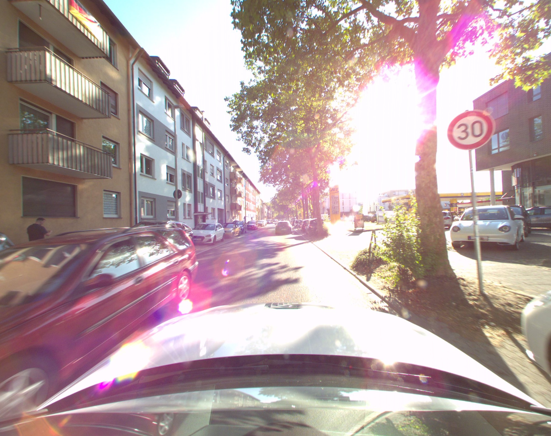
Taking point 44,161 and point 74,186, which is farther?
point 74,186

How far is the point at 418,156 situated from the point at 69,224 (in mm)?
13126

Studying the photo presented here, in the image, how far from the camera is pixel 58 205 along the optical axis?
9.65 meters

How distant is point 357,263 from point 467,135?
438cm

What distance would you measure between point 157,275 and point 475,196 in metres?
54.4

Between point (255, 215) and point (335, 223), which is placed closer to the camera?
point (335, 223)

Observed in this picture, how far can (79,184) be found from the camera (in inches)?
416

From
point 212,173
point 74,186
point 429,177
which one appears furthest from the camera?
point 212,173

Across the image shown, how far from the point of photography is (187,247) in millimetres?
4661

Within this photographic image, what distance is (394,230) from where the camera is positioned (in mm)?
4717

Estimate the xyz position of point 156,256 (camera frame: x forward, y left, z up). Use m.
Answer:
(4.03, 2.07, -0.66)

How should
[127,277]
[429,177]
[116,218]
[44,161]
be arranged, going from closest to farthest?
[127,277] → [429,177] → [44,161] → [116,218]

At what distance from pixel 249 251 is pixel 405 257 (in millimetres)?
7811

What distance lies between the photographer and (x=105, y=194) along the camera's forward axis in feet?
40.6

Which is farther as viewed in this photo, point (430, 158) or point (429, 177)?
point (429, 177)

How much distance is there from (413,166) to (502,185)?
34608mm

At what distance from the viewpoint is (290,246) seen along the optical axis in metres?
12.4

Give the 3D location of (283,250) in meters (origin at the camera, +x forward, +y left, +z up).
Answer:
(10.98, -0.38, -1.55)

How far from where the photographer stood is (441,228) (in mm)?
4467

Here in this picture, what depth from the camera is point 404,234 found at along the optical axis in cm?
428

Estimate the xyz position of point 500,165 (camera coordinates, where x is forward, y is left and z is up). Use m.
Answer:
(20.79, -21.15, 4.83)

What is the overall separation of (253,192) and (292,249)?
63012mm

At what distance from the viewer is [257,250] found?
1126 cm
